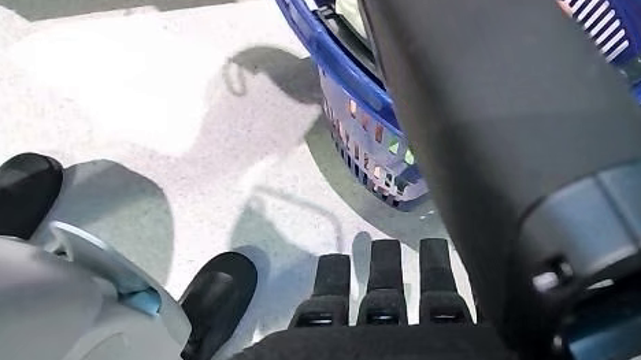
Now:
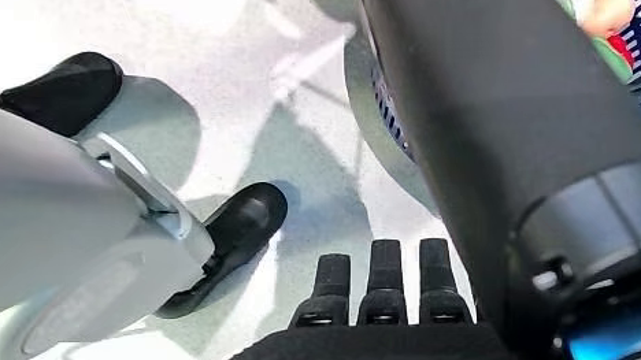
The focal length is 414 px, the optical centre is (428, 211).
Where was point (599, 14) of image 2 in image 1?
hidden
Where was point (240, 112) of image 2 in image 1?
[202, 190]
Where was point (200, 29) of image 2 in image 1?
[148, 114]
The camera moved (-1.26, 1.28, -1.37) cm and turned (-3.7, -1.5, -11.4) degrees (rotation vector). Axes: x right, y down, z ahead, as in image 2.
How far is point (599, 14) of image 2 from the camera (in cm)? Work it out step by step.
Same point in image 1: hidden, so can't triangulate
Estimated depth ≈ 52.4 cm
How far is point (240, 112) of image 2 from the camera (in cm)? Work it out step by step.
Same point in image 1: (202, 190)
Lens distortion: small
With the camera's turn undone = (202, 190) rotated by (3.7, 1.5, 11.4) degrees = (225, 121)
Shift in x = 225 - 240 = -15 px
Pixels from centre = 225 - 428 = -203 px
Depth = (focal length · move right - pixels from centre · move ahead) / shift = (414 · (-1.26) - (-203) · (-1.37)) / (-15) = (-521.64 - 278.11) / (-15) = -799.75 / (-15) = 53.3 cm
